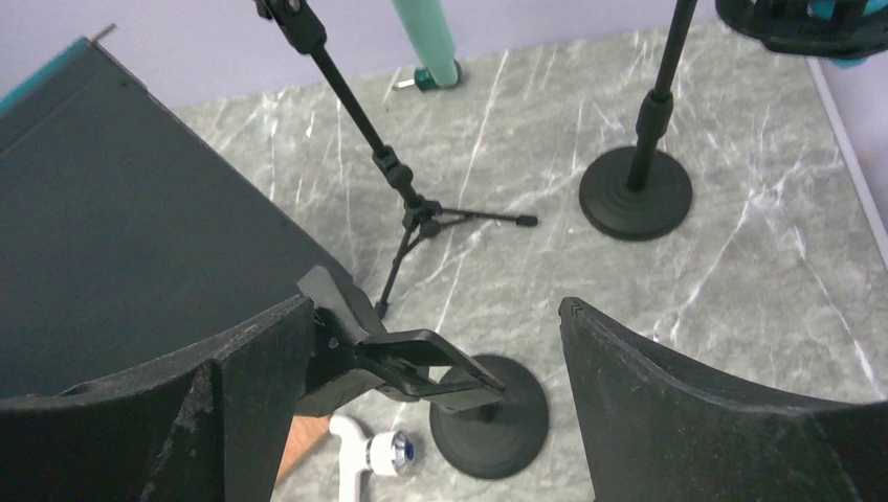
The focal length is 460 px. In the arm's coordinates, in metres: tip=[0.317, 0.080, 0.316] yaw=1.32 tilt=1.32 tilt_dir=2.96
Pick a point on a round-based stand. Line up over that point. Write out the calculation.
Round-based stand: at (488, 438)
Going straight down, the gripper lands at: (528, 406)
Error right in the image ≈ -0.036 m
Error up in the image ≈ -0.027 m
Image right, in the arm's axes = (cos(yaw), sin(yaw)) = (cos(1.32), sin(1.32)) = (0.248, 0.969)
Image up, in the arm's axes = (-sin(yaw), cos(yaw)) = (-0.969, 0.248)
Move = error right * image right + error up * image up = -0.036 * (0.248, 0.969) + (-0.027) * (-0.969, 0.248) = (0.017, -0.042) m
Goal = tip + move = (0.317, 0.080) + (0.017, -0.042) = (0.334, 0.038) m
Length of the move = sqrt(0.017^2 + (-0.042)^2) = 0.045 m
Lined up before moving (within 0.02 m)? 0.045 >= 0.02, so no
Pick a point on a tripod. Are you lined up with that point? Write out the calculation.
Tripod: at (297, 21)
Going straight down, the gripper lands at: (528, 406)
Error right in the image ≈ -0.086 m
Error up in the image ≈ 0.175 m
Image right, in the arm's axes = (cos(yaw), sin(yaw)) = (cos(1.32), sin(1.32)) = (0.248, 0.969)
Image up, in the arm's axes = (-sin(yaw), cos(yaw)) = (-0.969, 0.248)
Move = error right * image right + error up * image up = -0.086 * (0.248, 0.969) + 0.175 * (-0.969, 0.248) = (-0.191, -0.040) m
Goal = tip + move = (0.317, 0.080) + (-0.191, -0.040) = (0.126, 0.040) m
Length of the move = sqrt((-0.191)^2 + (-0.040)^2) = 0.195 m
Lined up (within 0.02 m)? 0.195 >= 0.02, so no
